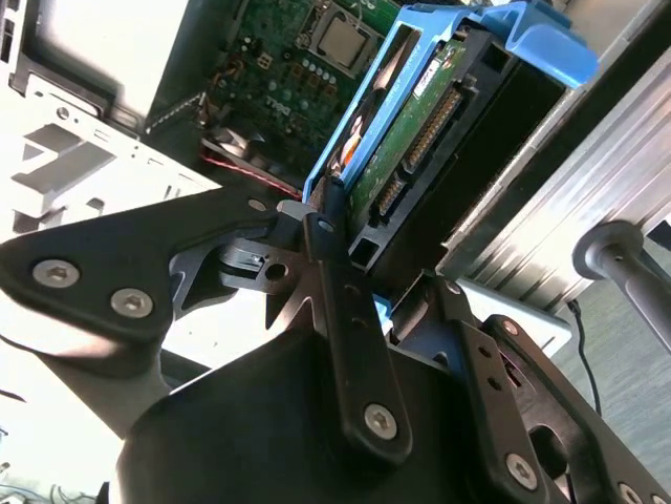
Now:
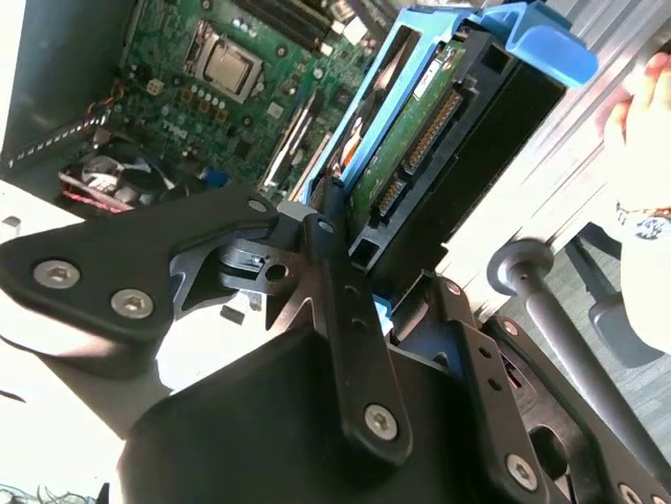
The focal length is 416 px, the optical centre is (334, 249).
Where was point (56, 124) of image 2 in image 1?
[179, 94]
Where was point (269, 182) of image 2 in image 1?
hidden
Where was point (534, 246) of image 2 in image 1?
[624, 228]
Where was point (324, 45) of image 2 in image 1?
hidden
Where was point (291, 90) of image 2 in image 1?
hidden
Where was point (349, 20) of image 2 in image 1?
out of view
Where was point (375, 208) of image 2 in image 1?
moved
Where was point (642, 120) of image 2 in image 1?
out of view
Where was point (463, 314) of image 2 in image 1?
on the gripper
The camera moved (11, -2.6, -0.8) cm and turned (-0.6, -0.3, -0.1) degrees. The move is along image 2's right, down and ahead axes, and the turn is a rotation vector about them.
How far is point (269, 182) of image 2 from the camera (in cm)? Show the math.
Match in image 1: hidden, so can't triangulate
Depth ≈ 37.5 cm
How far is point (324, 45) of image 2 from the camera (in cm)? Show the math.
Match in image 1: hidden, so can't triangulate
Depth ≈ 36.4 cm
